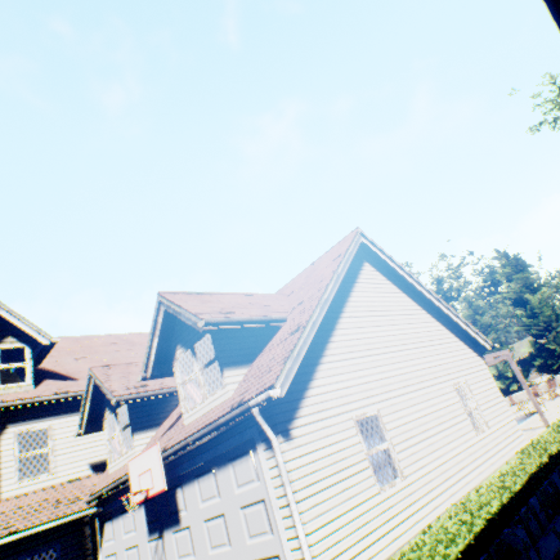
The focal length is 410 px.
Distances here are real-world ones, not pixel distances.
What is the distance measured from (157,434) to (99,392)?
3.04 meters

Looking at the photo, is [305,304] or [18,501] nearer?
[305,304]

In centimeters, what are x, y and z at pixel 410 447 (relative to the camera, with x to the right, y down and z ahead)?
(318, 400, 1000)

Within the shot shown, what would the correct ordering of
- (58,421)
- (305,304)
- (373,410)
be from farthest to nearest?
(58,421) → (305,304) → (373,410)

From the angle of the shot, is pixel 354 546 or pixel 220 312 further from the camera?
pixel 220 312

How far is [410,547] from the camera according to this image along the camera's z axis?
7690 mm

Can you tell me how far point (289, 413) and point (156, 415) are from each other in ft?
22.2

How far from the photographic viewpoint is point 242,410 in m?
8.15

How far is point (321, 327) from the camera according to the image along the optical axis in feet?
33.5

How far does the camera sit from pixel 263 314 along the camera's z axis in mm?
10694

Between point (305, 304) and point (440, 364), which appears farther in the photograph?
point (440, 364)

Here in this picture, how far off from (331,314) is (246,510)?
183 inches

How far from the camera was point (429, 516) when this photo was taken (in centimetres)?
924

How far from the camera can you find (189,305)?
10266 mm

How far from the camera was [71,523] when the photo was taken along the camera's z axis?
14132 mm

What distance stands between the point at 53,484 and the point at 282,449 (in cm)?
1014

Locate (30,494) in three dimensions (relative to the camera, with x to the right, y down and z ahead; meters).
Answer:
(-7.41, 6.39, 13.74)

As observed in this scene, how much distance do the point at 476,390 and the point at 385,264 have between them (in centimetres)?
514

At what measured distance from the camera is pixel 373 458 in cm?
959

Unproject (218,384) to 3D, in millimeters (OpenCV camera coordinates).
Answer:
(-1647, 2851, 11928)

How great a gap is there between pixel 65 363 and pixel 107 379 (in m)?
5.93

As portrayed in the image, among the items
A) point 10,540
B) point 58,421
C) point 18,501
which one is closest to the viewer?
point 10,540

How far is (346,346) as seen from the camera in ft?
34.3
